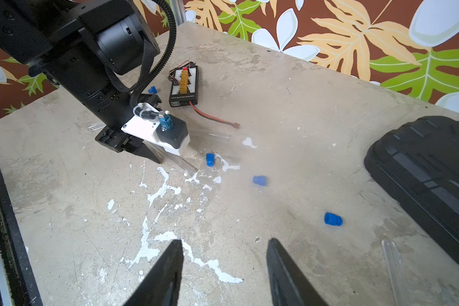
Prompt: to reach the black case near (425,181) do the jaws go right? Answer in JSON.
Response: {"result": true}

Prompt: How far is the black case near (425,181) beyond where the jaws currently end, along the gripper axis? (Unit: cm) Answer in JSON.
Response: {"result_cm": 12.6}

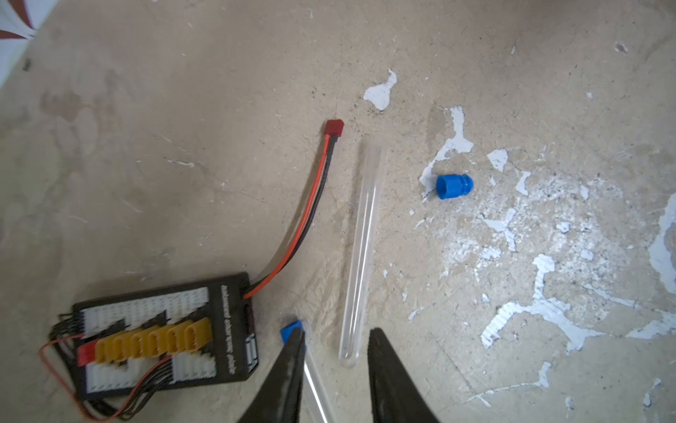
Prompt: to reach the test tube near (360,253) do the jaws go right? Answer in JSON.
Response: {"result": true}

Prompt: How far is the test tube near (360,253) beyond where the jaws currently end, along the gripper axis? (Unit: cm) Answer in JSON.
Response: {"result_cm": 8.1}

